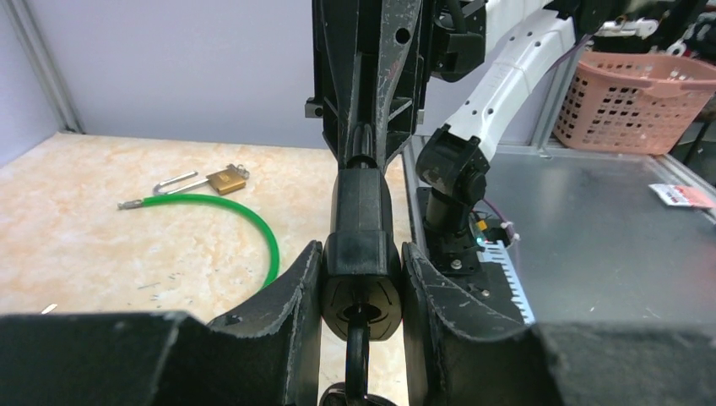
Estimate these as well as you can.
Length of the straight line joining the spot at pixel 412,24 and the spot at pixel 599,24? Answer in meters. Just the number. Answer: 0.403
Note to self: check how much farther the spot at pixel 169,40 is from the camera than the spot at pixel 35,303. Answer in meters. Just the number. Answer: 0.278
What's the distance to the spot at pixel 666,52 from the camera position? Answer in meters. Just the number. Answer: 1.076
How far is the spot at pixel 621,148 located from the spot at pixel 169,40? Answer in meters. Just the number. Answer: 0.948
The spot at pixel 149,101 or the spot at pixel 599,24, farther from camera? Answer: spot at pixel 149,101
